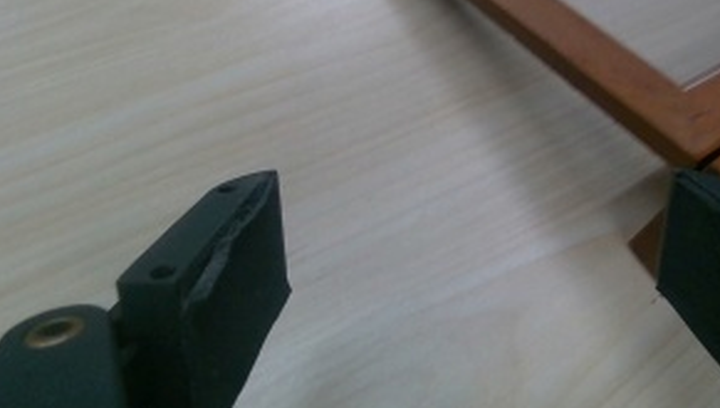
Are the camera and the spot at pixel x=711, y=159 separated by more than 60 millimeters? Answer in JSON.
=> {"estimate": true}
The spot at pixel x=238, y=335 vs the spot at pixel x=107, y=176: is the first one nearer the camera? Answer in JSON.
=> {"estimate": true}
Say which is nearer to the lens: the spot at pixel x=676, y=181 or the spot at pixel x=496, y=179. Answer in JSON.
=> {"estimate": "spot at pixel x=676, y=181"}
How far apart, point to point, are the spot at pixel x=684, y=189 and the spot at pixel x=238, y=335 (mm)? Answer in JSON.
=> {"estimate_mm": 74}
